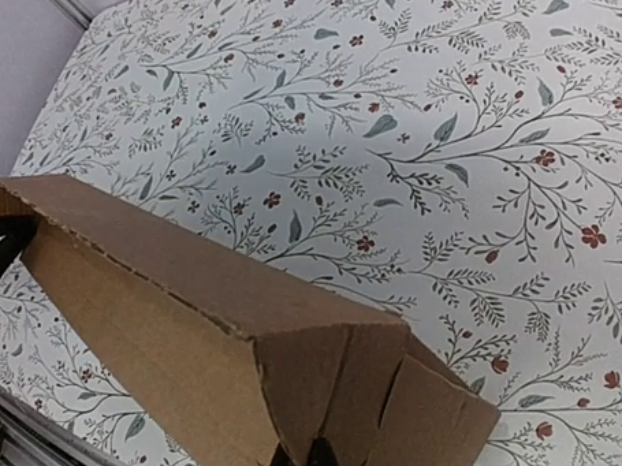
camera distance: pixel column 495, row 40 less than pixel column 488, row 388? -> no
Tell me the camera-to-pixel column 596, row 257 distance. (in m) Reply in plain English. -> About 0.293 m.
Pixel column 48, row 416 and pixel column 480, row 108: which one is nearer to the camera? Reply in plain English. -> Pixel column 480, row 108, I think.
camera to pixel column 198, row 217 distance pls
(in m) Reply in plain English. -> Around 0.461 m.
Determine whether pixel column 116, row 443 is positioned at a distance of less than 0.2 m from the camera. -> no
